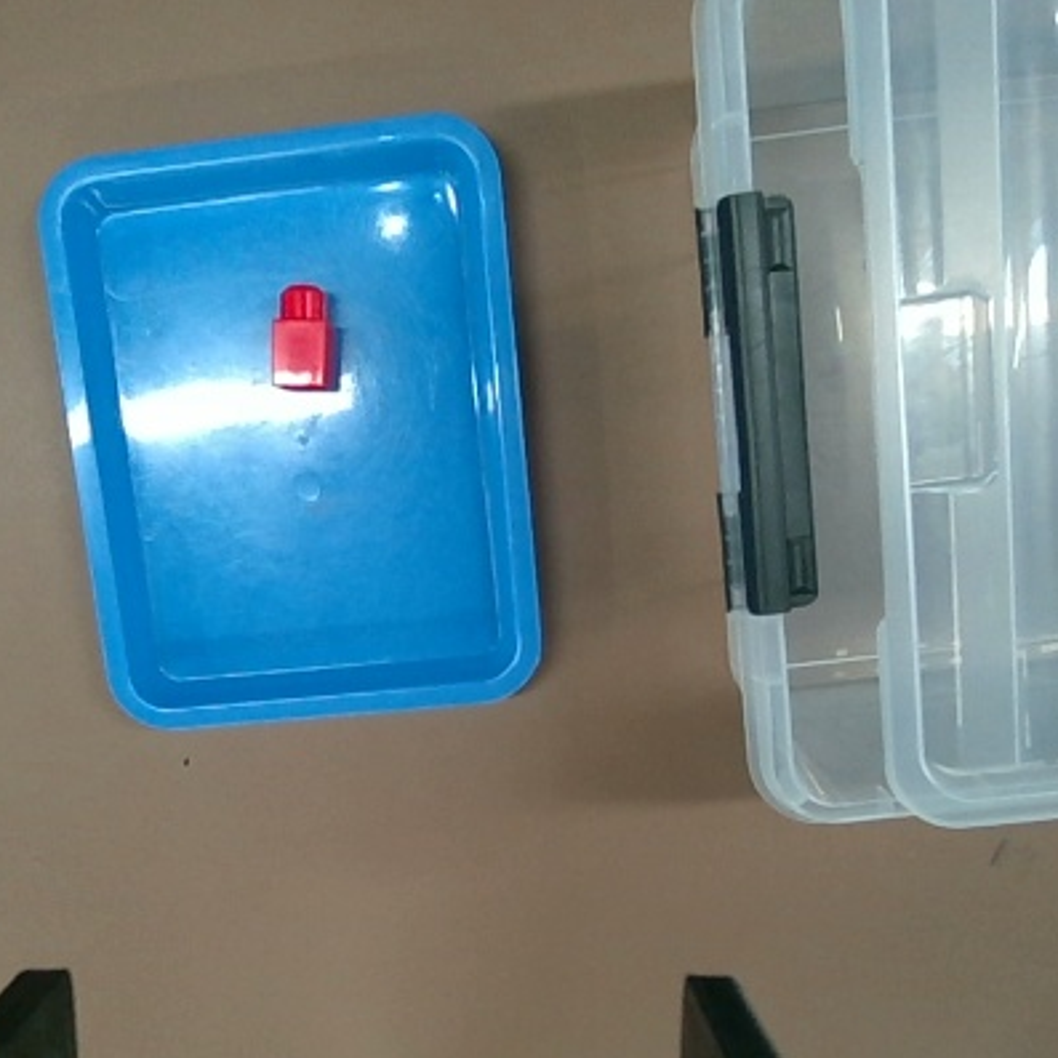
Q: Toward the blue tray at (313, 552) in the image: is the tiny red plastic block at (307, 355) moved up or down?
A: down
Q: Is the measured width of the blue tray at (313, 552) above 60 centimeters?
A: no
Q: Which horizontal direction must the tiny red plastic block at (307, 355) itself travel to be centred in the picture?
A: right
